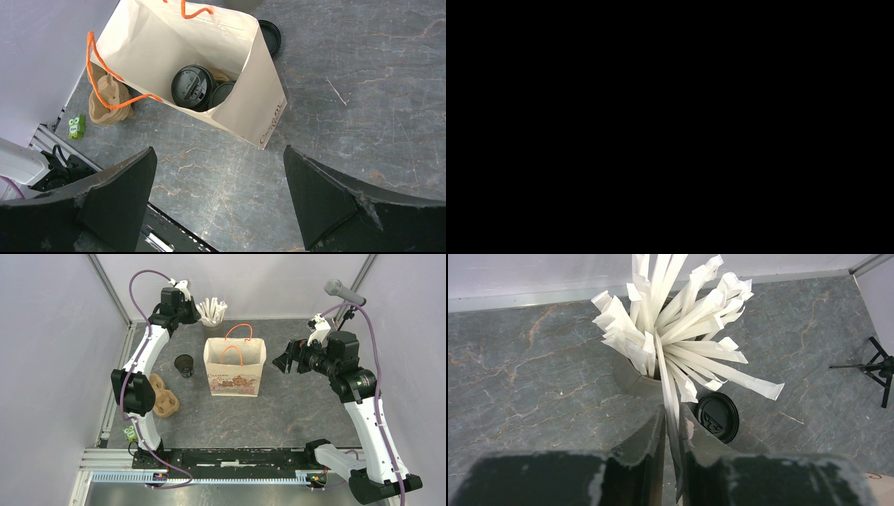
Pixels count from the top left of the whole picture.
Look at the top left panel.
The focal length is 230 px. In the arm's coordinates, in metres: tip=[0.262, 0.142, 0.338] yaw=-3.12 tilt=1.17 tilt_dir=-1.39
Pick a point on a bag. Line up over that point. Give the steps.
Bag: pixel (158, 47)
Going straight down, the gripper lands at: (282, 175)
Gap right in the image ≈ -0.172 m
Gap up in the image ≈ 0.212 m
Image right, in the arm's axes = (cos(yaw), sin(yaw)) = (cos(-3.12), sin(-3.12)) = (-1.000, -0.022)
Image up, in the arm's axes = (-sin(yaw), cos(yaw)) = (0.022, -1.000)
Move = gap right · image right + gap up · image up = -0.172 · (-1.000, -0.022) + 0.212 · (0.022, -1.000) = (0.177, -0.208) m
Goal = tip + move = (0.262, 0.142) + (0.177, -0.208) = (0.439, -0.066) m
Distance to move = √(0.177² + (-0.208)²) = 0.273 m
Already lined up (within 0.02 m)? 0.273 ≥ 0.02, so no
